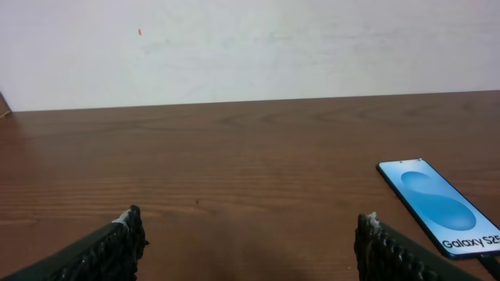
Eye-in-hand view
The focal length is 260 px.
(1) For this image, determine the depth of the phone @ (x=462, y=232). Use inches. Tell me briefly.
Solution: It's about 10.7 inches away.
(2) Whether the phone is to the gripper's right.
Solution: Yep.
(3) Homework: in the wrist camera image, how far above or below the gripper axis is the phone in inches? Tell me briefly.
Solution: Just 5.4 inches down.
